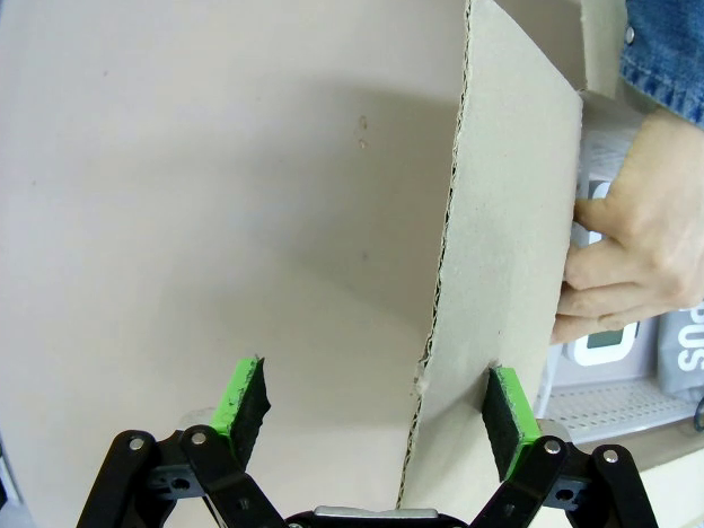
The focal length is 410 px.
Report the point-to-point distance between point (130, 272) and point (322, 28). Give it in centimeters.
In the real scene, point (130, 272) and point (322, 28) are separated by 21.8 centimeters, point to point.
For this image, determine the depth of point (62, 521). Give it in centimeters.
Along the camera's viewing axis, point (62, 521) is 28.2 centimeters out.
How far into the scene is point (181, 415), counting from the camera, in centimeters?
The camera's distance to point (181, 415) comes out to 28.3 centimeters.
